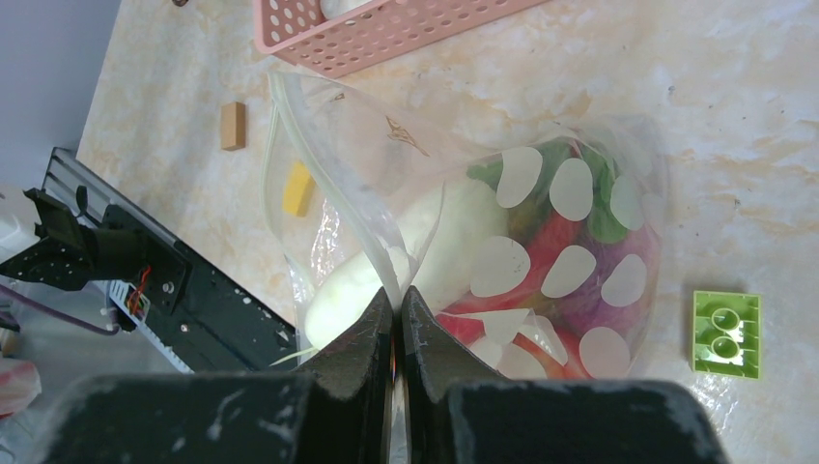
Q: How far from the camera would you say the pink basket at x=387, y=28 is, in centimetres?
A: Maybe 32.2 centimetres.
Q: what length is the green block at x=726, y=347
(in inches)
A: It's about 1.8 inches long.
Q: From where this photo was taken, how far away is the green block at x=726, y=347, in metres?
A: Maybe 0.237 metres.
